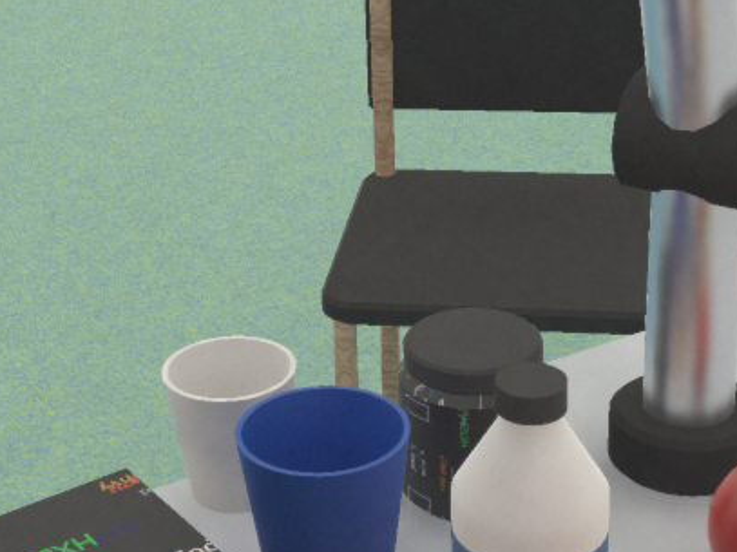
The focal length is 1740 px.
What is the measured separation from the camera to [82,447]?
264.3 centimetres

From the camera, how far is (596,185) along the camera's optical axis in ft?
7.627

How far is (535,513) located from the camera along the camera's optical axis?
0.710 meters

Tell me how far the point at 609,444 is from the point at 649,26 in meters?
0.252

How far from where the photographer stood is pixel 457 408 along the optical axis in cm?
89.4

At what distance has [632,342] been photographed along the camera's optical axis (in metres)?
1.107

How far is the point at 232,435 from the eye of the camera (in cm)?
91.6

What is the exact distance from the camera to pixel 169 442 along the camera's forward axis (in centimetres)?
264.9

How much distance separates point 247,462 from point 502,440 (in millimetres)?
149

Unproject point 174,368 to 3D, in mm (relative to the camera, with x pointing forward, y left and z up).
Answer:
(948, 106, -50)

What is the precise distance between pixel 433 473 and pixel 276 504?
131 mm

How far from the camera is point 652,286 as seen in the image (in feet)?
3.042

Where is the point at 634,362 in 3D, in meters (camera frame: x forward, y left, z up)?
(1.084, -0.166, -0.054)
